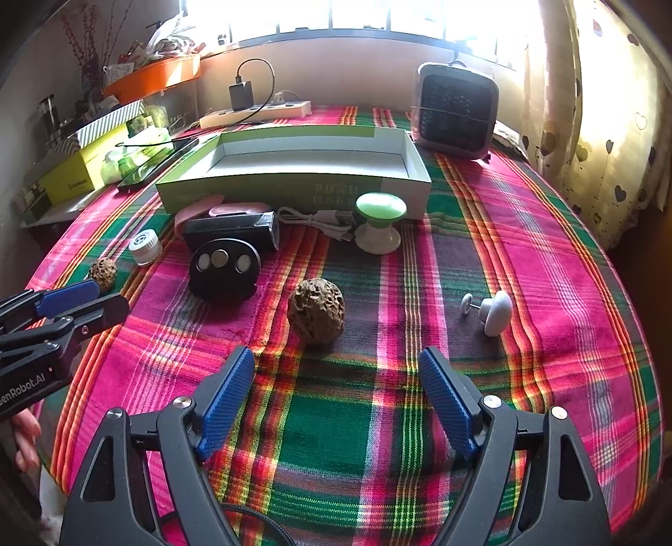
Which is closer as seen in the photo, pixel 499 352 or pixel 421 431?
pixel 421 431

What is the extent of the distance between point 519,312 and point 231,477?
0.187 m

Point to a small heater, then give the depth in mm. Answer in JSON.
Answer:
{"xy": [456, 109], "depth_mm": 250}

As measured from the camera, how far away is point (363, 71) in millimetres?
471

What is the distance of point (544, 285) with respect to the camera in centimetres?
15.1

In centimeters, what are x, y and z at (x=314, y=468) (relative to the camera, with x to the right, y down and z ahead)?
(-0.8, 7.8, 8.8)

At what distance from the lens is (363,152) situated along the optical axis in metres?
0.287

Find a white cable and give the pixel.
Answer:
[319,219]

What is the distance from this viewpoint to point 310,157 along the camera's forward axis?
27.9cm

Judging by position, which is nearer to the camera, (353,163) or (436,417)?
(436,417)

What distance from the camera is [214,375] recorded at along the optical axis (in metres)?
0.086

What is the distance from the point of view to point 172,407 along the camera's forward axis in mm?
63

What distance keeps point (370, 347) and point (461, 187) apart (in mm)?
211

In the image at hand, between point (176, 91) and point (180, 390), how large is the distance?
2.349 ft

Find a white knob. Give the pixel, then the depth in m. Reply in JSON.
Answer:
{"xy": [496, 311], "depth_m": 0.115}

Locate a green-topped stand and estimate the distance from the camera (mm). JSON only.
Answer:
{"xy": [380, 219], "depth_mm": 151}

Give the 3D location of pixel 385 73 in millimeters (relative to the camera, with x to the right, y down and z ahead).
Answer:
(125, -503, 466)

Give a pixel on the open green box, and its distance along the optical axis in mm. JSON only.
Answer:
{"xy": [294, 193], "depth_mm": 190}

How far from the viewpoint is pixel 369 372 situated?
116 millimetres

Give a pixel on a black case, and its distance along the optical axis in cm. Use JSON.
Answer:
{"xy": [231, 231], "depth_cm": 15.3}

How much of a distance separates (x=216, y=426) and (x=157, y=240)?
0.167 m

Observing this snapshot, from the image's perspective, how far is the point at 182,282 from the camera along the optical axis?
157 mm
